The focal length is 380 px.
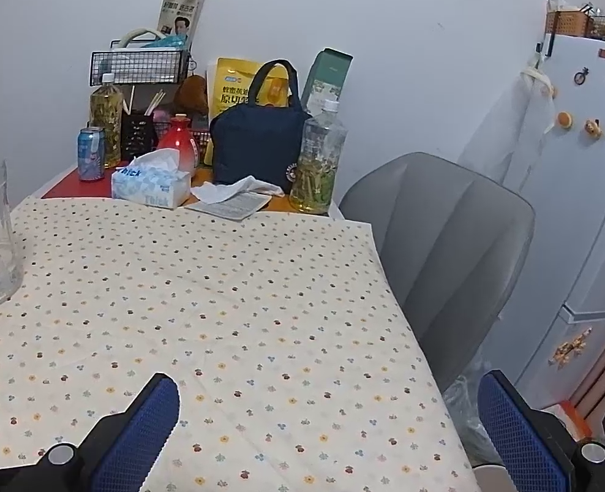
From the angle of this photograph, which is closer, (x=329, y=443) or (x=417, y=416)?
(x=329, y=443)

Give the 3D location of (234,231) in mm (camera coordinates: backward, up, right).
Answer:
(-642, 26, -117)

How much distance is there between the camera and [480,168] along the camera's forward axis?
1.229 meters

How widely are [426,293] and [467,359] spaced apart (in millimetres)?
196

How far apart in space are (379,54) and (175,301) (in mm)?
965

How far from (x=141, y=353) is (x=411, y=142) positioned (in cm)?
108.8

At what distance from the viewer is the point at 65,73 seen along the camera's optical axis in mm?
902

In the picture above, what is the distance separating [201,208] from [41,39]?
86.8 centimetres

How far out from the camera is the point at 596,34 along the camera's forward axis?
0.796 meters

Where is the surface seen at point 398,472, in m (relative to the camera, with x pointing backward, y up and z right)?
(-0.283, -0.200, 0.083)

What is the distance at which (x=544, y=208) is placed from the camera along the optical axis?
1.058 meters

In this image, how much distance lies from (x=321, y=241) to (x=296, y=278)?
13.6 cm

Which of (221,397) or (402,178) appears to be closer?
(221,397)

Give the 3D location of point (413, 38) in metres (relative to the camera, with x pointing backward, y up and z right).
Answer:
(-1.019, 0.658, 0.334)

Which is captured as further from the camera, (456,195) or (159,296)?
(456,195)

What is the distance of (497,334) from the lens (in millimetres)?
1237

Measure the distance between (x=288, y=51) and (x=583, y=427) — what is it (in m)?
1.763

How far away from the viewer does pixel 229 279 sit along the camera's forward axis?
509mm

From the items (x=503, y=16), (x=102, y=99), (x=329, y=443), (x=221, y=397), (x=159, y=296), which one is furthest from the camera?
(x=503, y=16)

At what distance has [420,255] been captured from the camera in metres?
0.852

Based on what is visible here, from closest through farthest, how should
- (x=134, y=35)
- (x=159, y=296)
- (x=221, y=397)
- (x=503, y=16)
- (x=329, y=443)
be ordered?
(x=329, y=443)
(x=221, y=397)
(x=159, y=296)
(x=134, y=35)
(x=503, y=16)

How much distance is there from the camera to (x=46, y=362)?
1.016 feet

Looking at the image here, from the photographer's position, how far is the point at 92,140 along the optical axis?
70.1cm
